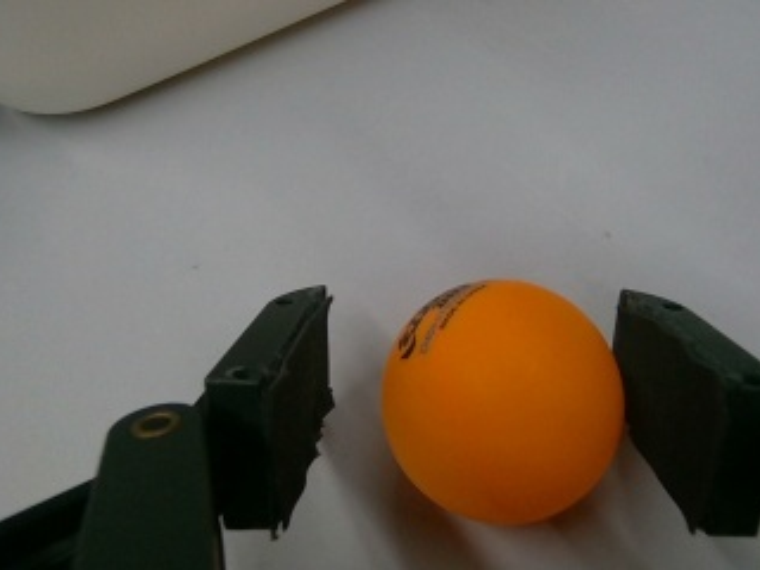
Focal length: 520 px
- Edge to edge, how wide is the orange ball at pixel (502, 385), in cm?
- 3.7 centimetres.
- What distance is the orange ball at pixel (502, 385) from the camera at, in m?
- 0.073 metres.
